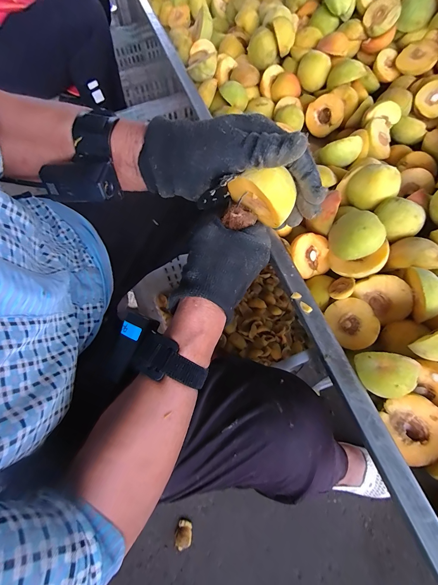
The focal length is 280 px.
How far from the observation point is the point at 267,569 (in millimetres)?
554

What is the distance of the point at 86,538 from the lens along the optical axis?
18.3 cm

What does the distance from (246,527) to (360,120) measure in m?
0.82

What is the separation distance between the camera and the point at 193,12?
2.292 ft

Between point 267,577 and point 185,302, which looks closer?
point 185,302

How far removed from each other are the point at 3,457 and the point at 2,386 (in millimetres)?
47

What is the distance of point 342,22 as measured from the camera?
0.54 metres

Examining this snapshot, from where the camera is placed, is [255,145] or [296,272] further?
[296,272]

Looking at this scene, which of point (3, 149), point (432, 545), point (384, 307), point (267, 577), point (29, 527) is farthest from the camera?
point (267, 577)

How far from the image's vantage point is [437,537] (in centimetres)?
22.3

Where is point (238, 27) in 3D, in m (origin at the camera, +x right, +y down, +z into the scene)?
(0.042, -0.570, 0.602)

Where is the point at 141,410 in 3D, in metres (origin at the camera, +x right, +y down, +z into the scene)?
(-0.062, 0.094, 0.223)

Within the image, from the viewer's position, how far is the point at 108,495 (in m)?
0.20

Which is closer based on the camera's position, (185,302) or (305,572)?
(185,302)

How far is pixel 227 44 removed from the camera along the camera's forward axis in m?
0.59

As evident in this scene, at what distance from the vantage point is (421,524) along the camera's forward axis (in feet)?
0.74

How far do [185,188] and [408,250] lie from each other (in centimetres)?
26.1

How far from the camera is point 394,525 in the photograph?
0.57 meters

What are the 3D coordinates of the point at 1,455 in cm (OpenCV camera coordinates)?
(-13.6, 10.2, 17.4)

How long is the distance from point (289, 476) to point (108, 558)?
16.8 cm

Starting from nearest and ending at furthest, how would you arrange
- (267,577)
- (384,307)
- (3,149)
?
(3,149)
(384,307)
(267,577)

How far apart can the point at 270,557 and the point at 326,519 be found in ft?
0.45

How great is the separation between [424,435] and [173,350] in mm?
255
